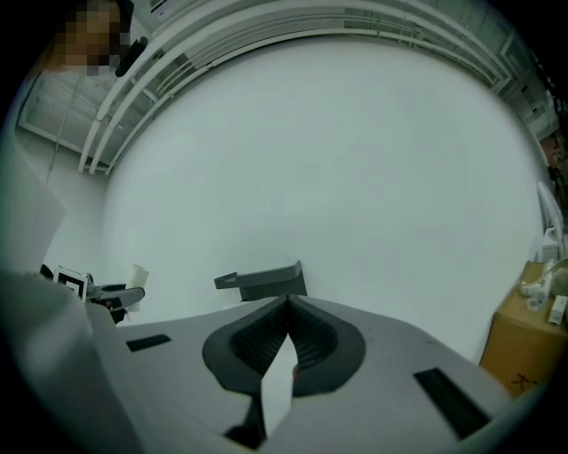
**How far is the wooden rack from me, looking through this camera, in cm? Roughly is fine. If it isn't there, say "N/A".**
N/A

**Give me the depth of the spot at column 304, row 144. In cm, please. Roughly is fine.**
35 centimeters

